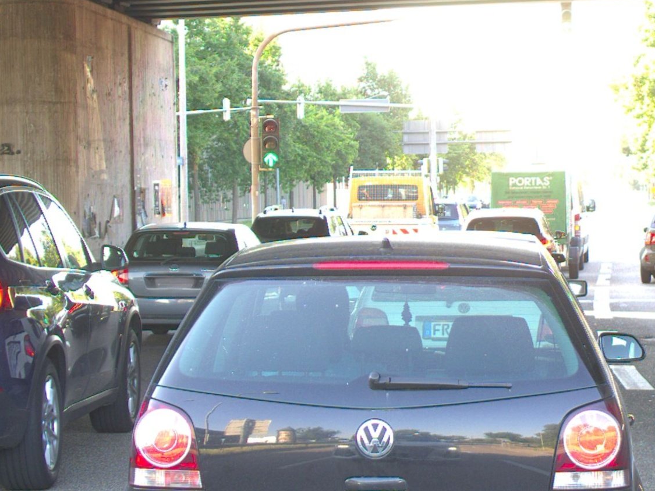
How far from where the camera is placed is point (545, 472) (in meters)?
5.55

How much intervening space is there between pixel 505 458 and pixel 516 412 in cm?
16

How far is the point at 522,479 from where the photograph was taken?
5.55 metres

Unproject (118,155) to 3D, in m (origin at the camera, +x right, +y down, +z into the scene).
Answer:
(-3.33, -1.44, 31.90)

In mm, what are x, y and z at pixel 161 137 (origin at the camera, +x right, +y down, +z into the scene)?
(-2902, -1886, 35016)

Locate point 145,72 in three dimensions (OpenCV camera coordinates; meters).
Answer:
(-3.09, -2.93, 34.14)

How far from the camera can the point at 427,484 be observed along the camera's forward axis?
5549 millimetres

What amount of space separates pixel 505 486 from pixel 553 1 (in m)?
30.4

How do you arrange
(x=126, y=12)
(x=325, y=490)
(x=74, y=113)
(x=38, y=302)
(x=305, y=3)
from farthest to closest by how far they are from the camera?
(x=305, y=3), (x=126, y=12), (x=74, y=113), (x=38, y=302), (x=325, y=490)

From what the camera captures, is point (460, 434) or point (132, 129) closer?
point (460, 434)

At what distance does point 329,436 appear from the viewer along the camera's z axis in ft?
18.4

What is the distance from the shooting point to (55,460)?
10902 mm

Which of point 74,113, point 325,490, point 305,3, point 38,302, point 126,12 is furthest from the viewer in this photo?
point 305,3

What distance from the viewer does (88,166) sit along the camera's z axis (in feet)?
98.9

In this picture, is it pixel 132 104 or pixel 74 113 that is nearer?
pixel 74 113

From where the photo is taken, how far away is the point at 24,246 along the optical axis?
1075 centimetres

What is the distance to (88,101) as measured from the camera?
3017 centimetres

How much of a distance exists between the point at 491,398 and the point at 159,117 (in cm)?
2980

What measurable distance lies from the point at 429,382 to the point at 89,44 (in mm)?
25151

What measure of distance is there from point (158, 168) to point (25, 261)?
24.3 meters

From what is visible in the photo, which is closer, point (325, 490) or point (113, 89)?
point (325, 490)

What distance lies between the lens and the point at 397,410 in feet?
18.4

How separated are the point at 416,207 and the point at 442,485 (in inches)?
1576
